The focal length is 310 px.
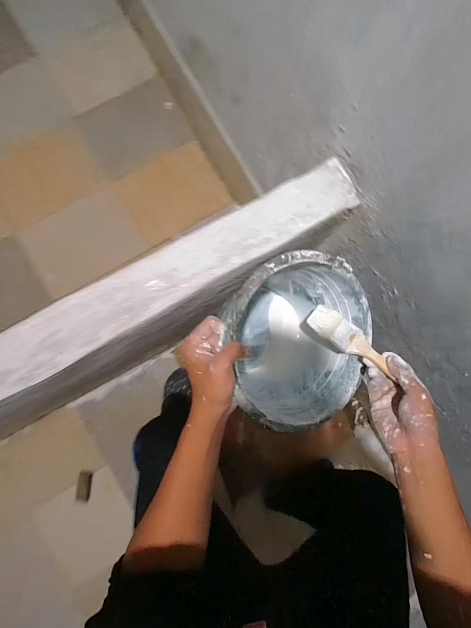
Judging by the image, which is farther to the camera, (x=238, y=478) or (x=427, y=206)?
(x=238, y=478)

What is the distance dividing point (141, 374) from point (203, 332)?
818 mm

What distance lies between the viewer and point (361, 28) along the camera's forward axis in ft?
1.299

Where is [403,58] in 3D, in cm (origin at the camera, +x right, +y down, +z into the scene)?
(20.0, -30.4, 36.6)

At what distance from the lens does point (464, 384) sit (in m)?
0.568

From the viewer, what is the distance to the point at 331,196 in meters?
0.555

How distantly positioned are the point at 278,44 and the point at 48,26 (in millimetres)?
1360

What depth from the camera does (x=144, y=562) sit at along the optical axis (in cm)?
36.3

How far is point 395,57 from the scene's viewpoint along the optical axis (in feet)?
1.227

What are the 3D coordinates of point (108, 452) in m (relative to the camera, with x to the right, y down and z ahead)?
(-0.461, 0.503, 1.113)

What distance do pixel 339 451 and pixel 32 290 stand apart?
1.364 metres

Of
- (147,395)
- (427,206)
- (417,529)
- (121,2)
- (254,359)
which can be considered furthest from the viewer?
(121,2)

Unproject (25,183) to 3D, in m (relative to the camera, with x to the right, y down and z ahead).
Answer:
(-0.803, -0.502, 1.178)

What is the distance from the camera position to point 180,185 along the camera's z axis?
3.891 feet

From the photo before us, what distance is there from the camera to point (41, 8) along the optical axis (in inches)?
50.18

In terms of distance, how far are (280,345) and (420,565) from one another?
14.01 inches

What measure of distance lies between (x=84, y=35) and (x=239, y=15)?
1.175 m

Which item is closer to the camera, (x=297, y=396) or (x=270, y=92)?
(x=297, y=396)

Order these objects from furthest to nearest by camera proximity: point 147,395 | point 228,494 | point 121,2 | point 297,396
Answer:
1. point 121,2
2. point 147,395
3. point 228,494
4. point 297,396

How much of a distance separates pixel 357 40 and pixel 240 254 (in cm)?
32.8

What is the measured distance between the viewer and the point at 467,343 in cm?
50.9

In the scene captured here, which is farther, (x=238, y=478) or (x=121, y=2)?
(x=121, y=2)

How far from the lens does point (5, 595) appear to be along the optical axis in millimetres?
1102
